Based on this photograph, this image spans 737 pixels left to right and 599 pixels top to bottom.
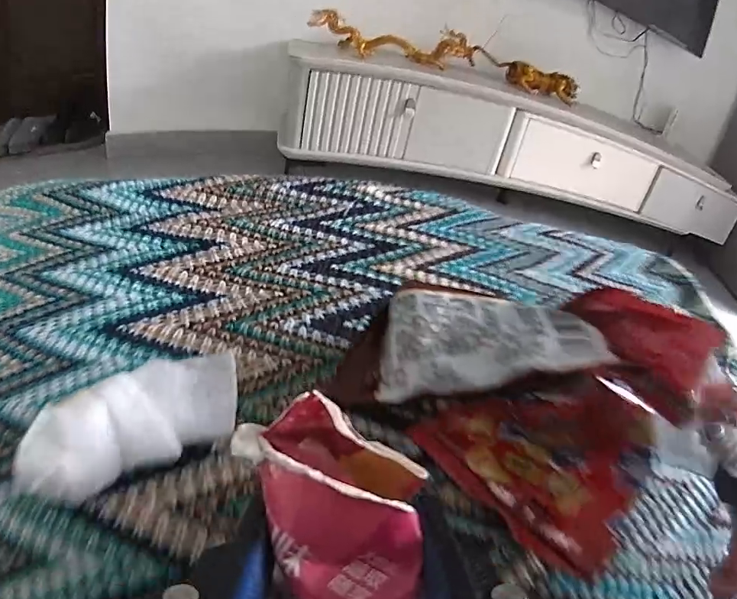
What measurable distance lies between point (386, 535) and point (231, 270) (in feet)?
0.53

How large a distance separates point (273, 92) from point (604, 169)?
109.6 cm

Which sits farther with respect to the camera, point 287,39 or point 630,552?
point 287,39

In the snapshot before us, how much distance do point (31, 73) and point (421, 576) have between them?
242.4 centimetres

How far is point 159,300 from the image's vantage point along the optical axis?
19.8 cm

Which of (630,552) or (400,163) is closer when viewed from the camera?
(630,552)

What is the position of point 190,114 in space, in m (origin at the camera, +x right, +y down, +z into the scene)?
(-0.569, -0.633, 1.396)

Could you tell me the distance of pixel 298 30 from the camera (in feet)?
4.14

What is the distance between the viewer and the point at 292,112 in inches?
47.50

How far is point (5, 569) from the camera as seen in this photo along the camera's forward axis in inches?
3.71

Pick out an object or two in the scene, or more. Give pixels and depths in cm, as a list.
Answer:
- white TV cabinet [505,137]: 130.7 cm
- crumpled white plastic bag [130,421]: 12.5 cm
- dark red snack bag [344,543]: 9.1 cm
- grey printed wrapper [473,344]: 15.9 cm

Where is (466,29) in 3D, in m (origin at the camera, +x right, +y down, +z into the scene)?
(0.314, -0.879, 1.307)

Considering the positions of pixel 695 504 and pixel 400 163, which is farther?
pixel 400 163

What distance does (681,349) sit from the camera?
144 mm

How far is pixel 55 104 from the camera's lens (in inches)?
66.48

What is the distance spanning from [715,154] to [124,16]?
7.872 feet

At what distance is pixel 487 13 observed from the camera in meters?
1.28

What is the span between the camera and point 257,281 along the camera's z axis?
21.9 cm
